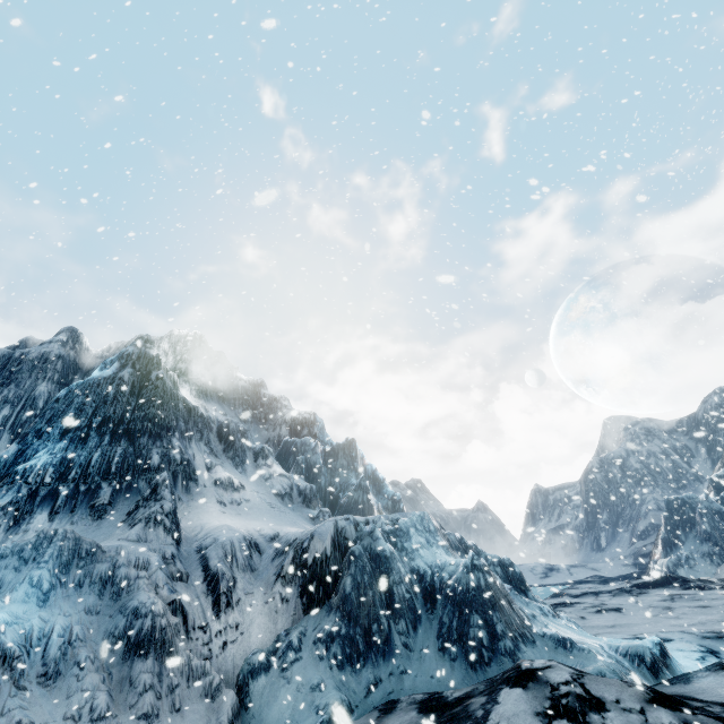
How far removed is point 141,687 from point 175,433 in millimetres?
17111

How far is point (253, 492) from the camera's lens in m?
24.2

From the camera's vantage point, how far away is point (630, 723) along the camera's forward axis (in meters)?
5.84

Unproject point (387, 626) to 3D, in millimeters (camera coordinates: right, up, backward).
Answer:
(773, -8021, -10992)

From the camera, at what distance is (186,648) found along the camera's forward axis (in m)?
9.45

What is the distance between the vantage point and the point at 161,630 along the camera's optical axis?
880 centimetres

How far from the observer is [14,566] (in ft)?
28.9

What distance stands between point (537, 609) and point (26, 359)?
1512 inches

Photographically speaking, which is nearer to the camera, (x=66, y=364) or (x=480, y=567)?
(x=480, y=567)

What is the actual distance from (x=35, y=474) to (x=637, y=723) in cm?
2263

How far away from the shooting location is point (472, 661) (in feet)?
32.0

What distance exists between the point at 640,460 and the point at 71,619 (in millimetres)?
97038

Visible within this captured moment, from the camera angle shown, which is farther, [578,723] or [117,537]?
[117,537]

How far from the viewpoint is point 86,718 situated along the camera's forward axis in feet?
22.2

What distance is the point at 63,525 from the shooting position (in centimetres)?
1561

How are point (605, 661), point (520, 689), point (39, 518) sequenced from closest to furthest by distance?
1. point (520, 689)
2. point (605, 661)
3. point (39, 518)

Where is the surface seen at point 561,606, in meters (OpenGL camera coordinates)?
(11.63, -14.27, -21.09)

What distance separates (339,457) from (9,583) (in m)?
26.0

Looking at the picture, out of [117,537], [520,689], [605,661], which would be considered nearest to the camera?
[520,689]

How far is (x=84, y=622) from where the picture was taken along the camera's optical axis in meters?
8.58

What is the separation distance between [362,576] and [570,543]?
8639cm

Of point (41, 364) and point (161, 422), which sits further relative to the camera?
point (41, 364)

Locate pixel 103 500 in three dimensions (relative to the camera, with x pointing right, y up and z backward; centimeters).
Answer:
(-1214, -651, -1700)
